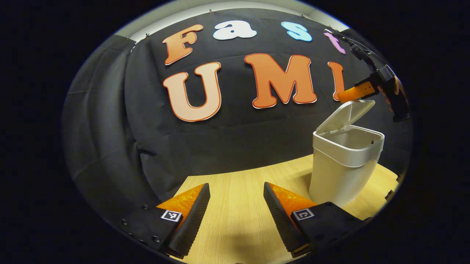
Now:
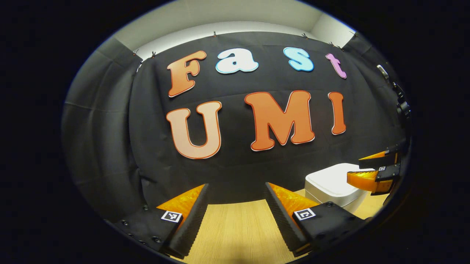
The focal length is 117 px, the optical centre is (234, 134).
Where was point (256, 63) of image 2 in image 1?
[254, 31]
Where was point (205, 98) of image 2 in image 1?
[203, 61]
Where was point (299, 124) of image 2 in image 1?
[301, 84]
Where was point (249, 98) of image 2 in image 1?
[249, 58]
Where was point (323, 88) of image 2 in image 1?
[322, 57]
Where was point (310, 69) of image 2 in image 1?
[308, 40]
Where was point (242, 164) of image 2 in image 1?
[244, 124]
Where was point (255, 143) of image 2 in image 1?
[256, 101]
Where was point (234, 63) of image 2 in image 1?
[232, 31]
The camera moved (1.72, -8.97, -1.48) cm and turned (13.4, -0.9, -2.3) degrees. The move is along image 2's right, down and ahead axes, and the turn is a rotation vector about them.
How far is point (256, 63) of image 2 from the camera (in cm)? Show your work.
In image 1: (254, 31)
Lens distortion: too large to triangulate
Depth ≈ 54.5 cm
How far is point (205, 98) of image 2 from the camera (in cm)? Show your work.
In image 1: (203, 61)
Lens distortion: too large to triangulate
Depth ≈ 56.1 cm
